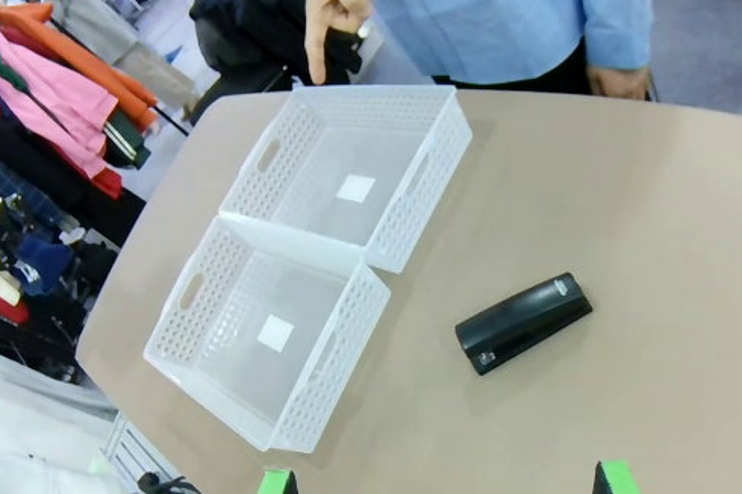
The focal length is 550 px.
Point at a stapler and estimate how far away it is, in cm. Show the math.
Location: (524, 323)
Endpoints: (466, 352), (578, 287)
Size in the image = sqrt((578 - 466)^2 + (352 - 287)^2) = 129 px
Real size: about 11.0 cm
Depth = focal length * real size / size in the image = 550 * 11.0 / 129 = 46.9 cm
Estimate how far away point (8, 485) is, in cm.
67.7
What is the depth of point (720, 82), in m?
1.514
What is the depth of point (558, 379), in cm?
46.5
